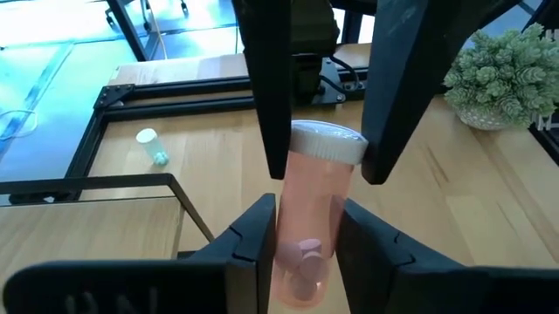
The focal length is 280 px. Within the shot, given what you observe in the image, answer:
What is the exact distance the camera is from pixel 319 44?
412 mm

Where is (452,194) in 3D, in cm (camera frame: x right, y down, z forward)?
(24.9, 5.2, 41.1)

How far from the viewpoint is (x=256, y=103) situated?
0.284 feet

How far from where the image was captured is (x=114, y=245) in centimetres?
22.6

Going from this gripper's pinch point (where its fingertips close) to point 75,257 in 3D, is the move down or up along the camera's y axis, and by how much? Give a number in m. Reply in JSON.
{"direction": "down", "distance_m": 0.059}

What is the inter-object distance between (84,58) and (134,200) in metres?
2.239

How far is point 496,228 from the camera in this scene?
1.243 feet

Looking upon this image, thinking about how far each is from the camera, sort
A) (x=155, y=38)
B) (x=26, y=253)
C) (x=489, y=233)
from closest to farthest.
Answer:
(x=26, y=253) → (x=489, y=233) → (x=155, y=38)

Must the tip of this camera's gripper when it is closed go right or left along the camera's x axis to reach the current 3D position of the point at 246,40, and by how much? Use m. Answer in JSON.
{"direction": "left", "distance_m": 0.020}

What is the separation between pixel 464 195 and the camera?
0.410 m

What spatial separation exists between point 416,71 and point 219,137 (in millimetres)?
437

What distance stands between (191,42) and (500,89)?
6.126 ft

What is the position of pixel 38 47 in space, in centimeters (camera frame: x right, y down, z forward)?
(-176.6, -81.5, 203.6)

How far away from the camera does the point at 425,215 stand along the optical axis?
393mm

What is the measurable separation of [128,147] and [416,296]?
20.53 inches

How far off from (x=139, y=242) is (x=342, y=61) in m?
0.484

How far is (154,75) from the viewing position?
0.590m

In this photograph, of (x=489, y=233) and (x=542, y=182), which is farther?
(x=542, y=182)

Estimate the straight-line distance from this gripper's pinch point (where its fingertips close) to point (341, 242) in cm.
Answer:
2.1

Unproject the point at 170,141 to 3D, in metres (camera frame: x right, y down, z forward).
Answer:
(-0.192, -0.031, 0.490)

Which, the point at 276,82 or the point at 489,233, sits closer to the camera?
the point at 276,82

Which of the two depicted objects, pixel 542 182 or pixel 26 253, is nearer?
pixel 26 253

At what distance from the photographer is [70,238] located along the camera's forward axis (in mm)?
230

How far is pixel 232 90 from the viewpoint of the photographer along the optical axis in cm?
56.3

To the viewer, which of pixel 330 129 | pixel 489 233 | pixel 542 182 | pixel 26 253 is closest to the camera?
pixel 330 129

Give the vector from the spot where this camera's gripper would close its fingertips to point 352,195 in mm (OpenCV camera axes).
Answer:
(94, 34, 307)
